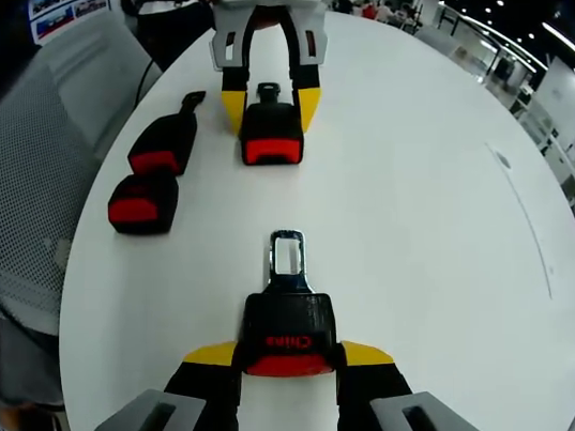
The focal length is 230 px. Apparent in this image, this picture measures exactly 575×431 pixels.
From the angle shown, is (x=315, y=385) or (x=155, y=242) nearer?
(x=315, y=385)

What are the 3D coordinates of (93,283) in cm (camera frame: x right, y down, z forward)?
(-15.9, 5.2, 13.0)

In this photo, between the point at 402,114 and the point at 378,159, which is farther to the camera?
the point at 402,114

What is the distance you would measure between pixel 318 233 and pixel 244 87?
0.145 m

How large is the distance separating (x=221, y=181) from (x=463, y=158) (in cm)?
33.6

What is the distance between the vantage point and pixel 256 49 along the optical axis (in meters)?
0.391

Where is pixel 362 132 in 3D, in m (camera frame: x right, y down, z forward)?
(0.089, -0.100, 0.248)

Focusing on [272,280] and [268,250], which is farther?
[268,250]

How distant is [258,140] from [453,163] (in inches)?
10.35

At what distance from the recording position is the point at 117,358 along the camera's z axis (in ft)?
0.343

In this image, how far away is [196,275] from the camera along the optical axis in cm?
14.6

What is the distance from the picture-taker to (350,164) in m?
0.215

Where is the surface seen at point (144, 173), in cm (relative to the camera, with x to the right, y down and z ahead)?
(-11.7, -3.7, 15.9)

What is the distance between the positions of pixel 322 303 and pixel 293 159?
0.123m

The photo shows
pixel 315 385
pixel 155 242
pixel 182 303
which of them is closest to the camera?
pixel 315 385

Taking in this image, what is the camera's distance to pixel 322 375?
0.118m

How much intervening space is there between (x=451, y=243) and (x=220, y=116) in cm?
28.4

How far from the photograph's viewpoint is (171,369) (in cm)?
11.0

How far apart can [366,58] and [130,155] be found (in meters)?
0.547

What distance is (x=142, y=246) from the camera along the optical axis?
0.501 feet

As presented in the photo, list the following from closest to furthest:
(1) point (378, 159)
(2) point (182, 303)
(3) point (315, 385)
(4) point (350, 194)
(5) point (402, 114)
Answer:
(3) point (315, 385) → (2) point (182, 303) → (4) point (350, 194) → (1) point (378, 159) → (5) point (402, 114)

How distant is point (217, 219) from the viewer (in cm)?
17.1

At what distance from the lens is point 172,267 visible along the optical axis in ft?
0.482
